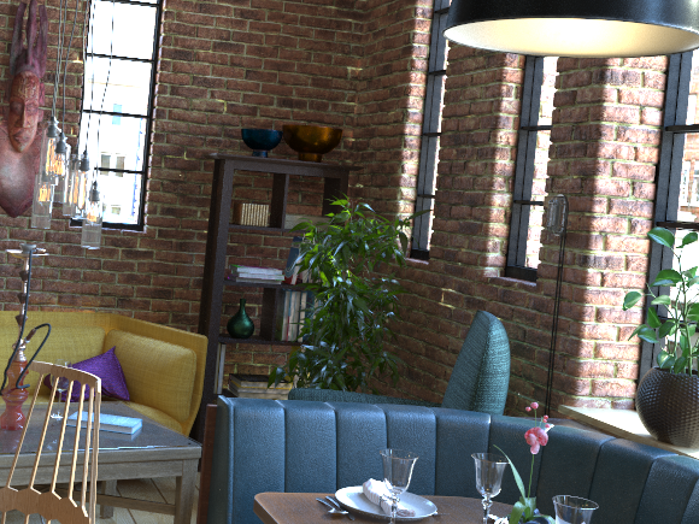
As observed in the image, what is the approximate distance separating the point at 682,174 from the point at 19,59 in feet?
10.6

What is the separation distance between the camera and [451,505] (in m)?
3.09

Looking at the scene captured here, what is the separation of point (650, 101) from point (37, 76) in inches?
118

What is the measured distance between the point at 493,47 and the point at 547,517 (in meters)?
1.06

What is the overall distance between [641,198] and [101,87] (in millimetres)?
2978

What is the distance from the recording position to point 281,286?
566 cm

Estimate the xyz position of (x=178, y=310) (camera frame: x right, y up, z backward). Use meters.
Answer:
(-0.93, -0.27, -5.80)

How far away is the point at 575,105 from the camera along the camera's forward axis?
4.09 metres

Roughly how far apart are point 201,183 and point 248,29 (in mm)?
894

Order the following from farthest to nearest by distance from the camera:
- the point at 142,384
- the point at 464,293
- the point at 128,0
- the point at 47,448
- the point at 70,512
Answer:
the point at 128,0 → the point at 142,384 → the point at 464,293 → the point at 47,448 → the point at 70,512

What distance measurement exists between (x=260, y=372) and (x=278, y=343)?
39 cm

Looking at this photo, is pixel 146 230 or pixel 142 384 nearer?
pixel 142 384

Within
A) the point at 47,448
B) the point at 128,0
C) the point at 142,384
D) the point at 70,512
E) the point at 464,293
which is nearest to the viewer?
the point at 70,512

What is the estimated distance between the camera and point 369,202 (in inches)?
228

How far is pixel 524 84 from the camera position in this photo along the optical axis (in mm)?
4618

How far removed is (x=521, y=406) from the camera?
430cm

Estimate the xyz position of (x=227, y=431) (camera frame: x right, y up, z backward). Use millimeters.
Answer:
(-376, -524, -3292)

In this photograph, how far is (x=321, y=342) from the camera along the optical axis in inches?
195

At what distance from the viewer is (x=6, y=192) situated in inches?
211

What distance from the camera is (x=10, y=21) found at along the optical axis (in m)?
5.33

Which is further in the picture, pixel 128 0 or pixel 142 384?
pixel 128 0

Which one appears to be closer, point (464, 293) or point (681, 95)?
point (681, 95)

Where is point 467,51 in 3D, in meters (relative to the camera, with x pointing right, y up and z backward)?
(0.52, 0.95, -4.88)
